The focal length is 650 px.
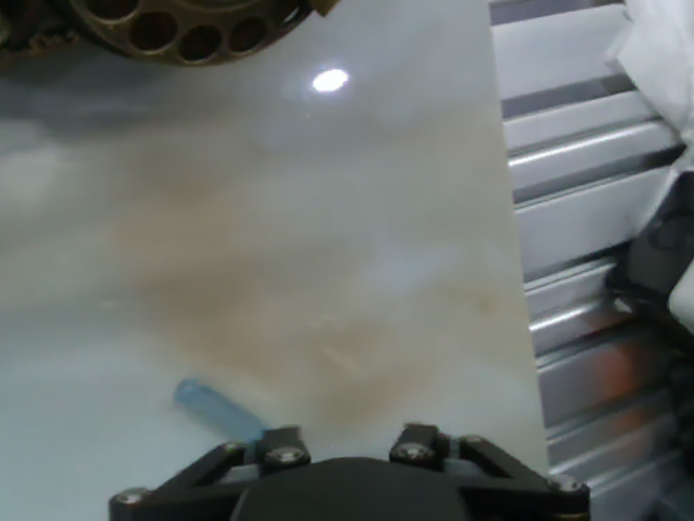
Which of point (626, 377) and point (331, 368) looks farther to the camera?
point (626, 377)

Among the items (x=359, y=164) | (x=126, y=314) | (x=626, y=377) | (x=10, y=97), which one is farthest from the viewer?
(x=626, y=377)

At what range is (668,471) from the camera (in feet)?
1.19

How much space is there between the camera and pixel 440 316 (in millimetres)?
289

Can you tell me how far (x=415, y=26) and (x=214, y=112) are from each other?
3.45 inches

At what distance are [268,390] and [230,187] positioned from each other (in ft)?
0.27

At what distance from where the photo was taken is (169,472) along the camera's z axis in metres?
0.26

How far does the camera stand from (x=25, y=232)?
224mm

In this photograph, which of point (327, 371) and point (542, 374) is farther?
point (542, 374)

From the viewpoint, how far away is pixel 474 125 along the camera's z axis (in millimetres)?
277

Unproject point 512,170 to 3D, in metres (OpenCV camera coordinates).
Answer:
(0.074, -0.040, 0.290)

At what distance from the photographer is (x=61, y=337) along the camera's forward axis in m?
0.23

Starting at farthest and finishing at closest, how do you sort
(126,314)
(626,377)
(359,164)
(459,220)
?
1. (626,377)
2. (459,220)
3. (359,164)
4. (126,314)

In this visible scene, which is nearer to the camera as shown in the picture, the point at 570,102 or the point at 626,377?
the point at 570,102

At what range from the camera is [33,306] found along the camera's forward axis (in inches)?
9.02

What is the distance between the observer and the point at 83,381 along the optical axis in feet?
0.79

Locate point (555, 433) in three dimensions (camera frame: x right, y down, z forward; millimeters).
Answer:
(105, 87, 329)

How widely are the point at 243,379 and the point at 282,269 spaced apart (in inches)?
1.83

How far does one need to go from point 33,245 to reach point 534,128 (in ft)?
0.68

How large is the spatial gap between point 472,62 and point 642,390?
0.648ft

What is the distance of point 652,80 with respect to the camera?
0.30m

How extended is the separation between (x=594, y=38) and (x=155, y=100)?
7.61 inches

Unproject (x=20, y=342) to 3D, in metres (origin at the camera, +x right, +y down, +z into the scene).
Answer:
(-0.113, 0.028, 0.230)
